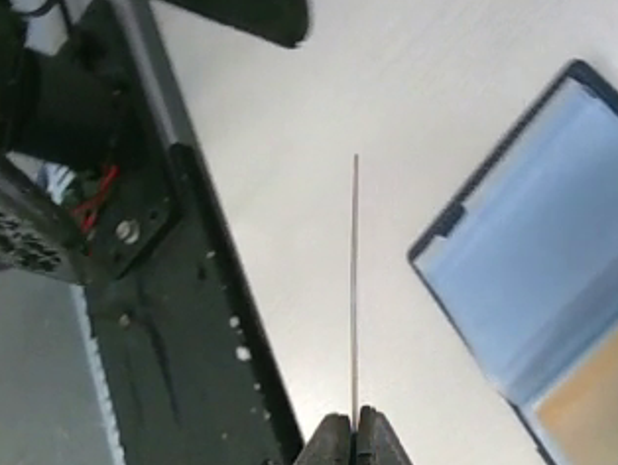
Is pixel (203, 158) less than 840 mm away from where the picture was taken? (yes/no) yes
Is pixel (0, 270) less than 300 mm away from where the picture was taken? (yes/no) no
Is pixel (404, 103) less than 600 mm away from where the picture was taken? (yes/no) yes
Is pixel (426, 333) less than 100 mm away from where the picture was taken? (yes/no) no
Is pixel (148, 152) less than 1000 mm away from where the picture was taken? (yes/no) yes
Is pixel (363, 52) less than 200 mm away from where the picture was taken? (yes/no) no
